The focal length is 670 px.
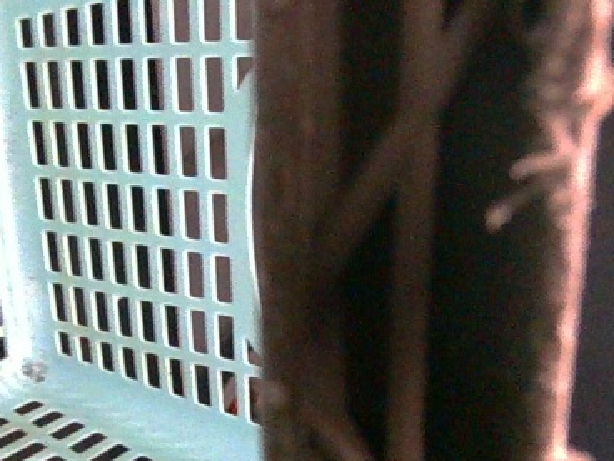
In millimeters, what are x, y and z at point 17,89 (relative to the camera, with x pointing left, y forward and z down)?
(140, 324, -68)

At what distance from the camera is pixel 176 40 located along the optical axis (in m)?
0.28

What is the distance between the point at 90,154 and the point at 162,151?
1.65 inches

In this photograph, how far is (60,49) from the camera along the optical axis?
30.6cm

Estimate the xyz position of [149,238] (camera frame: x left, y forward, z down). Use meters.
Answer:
(0.073, 0.308, 0.004)

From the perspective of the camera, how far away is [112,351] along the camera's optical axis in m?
0.34

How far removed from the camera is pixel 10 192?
33.6 centimetres

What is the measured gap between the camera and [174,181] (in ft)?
0.97

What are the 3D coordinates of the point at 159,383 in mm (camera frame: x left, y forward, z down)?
(75, 334, 78)

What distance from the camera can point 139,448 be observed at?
0.31 meters

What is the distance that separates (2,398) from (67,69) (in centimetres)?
17.3

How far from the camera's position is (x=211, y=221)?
0.29 metres

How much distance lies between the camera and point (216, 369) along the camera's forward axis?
0.31 metres

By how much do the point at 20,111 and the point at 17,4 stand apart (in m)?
0.05

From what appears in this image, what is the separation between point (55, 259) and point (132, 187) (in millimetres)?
70

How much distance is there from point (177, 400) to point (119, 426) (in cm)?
3.4

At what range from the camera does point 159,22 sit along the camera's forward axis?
0.932ft
